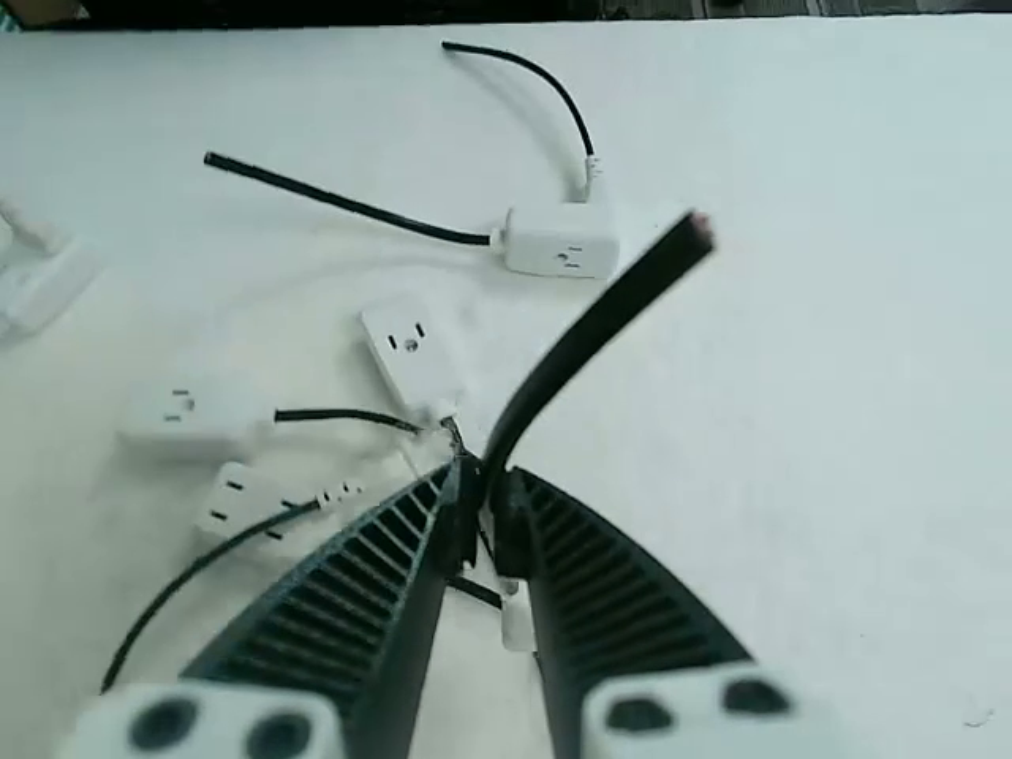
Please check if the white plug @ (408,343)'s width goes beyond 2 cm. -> yes
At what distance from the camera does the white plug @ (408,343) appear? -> It's roughly 28 cm from the lens.
